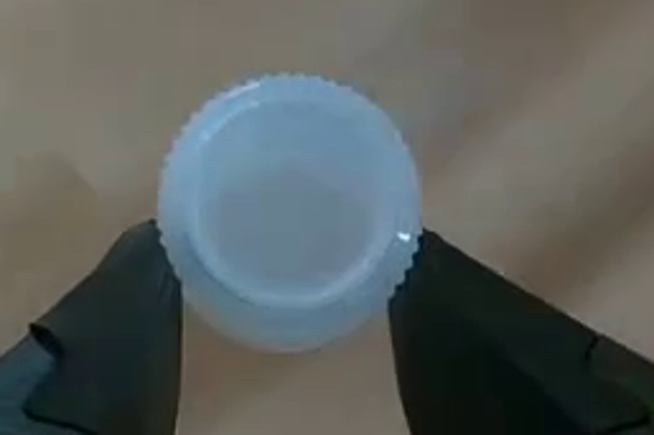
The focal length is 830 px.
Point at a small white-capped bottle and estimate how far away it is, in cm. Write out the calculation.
Location: (291, 214)
Endpoints: (172, 262), (411, 159)
Size in pixels = √((411 − 172)² + (262 − 159)²) = 260 px
Real size ≈ 3.0 cm
Depth = focal length × real size ÷ size in pixels = 830 × 3.0 ÷ 260 = 9.6 cm
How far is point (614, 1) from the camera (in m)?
0.231
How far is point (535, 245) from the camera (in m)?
0.217
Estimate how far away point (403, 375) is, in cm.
9.6
